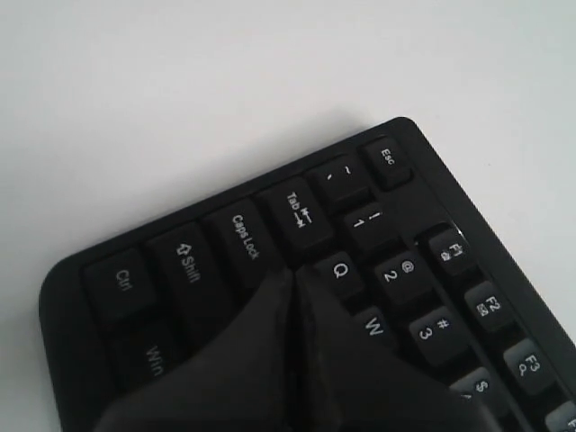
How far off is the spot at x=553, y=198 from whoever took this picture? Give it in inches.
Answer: It's 7.2 inches away.
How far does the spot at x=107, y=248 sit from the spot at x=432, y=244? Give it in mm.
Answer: My estimate is 102 millimeters.
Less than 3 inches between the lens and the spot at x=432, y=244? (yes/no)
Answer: No.
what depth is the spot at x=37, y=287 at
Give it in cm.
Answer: Approximately 14.6 centimeters.
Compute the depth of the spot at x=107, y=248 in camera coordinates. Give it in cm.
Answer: About 13.8 centimeters from the camera.
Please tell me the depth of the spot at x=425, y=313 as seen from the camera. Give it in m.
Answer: Depth: 0.134 meters.
